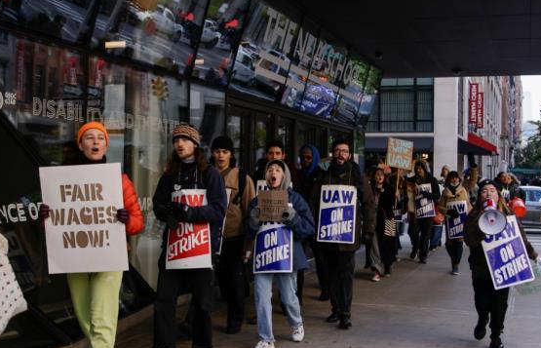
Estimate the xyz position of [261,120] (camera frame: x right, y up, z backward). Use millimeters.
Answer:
(-137, 839, -11118)

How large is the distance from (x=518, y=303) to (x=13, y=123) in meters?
6.31

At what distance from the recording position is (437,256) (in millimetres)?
14282

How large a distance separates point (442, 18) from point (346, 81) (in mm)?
3910

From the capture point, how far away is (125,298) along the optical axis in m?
7.25

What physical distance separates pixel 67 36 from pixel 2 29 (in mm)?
835

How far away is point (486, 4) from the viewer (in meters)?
10.8

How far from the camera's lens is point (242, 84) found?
400 inches

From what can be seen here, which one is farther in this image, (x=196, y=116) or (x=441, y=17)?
(x=441, y=17)

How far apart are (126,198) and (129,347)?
1.92 metres

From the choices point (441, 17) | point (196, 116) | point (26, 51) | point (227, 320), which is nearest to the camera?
point (26, 51)

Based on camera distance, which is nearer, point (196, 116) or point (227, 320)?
point (227, 320)

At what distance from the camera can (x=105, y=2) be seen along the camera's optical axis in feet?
22.3

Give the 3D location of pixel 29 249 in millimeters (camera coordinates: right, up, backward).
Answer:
(-2011, -627, -5946)

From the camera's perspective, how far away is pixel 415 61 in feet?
52.9

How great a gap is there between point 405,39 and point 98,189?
975cm

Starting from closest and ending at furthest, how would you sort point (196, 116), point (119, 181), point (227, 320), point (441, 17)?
point (119, 181) < point (227, 320) < point (196, 116) < point (441, 17)

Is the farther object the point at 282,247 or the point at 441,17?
the point at 441,17

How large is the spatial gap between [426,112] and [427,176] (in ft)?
84.5

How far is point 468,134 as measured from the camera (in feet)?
135

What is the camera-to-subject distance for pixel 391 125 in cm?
3839

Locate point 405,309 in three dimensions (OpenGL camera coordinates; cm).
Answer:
(159, -160, -836)

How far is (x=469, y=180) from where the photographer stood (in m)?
12.8
